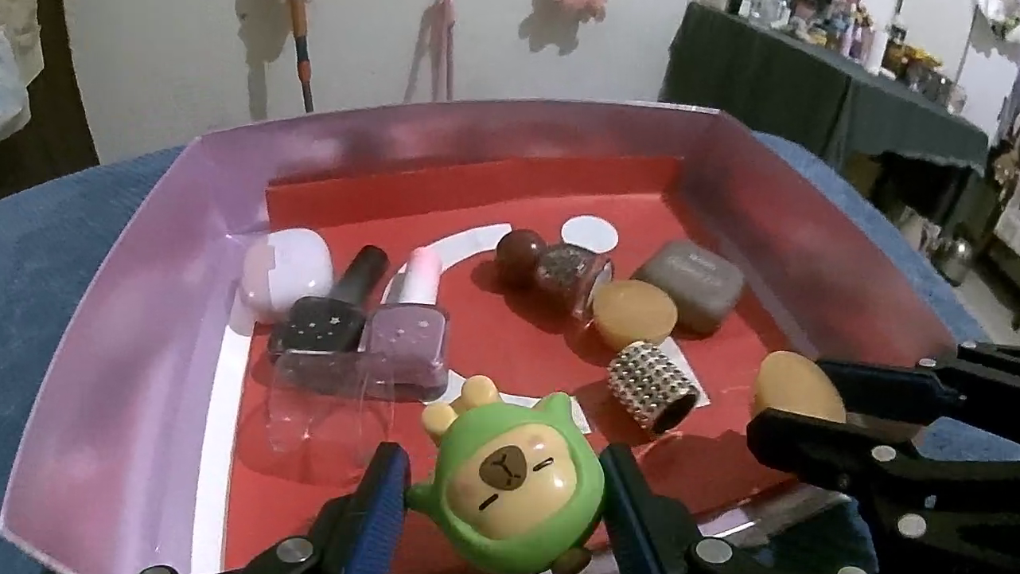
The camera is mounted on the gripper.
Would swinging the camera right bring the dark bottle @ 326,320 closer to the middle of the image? No.
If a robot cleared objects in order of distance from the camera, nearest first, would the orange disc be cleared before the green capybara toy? No.
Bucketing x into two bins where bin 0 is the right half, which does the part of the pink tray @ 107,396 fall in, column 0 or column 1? Column 1.
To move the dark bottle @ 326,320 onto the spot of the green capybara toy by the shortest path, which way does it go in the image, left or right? Right.
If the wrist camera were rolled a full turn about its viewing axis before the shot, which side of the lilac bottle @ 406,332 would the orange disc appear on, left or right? Right.
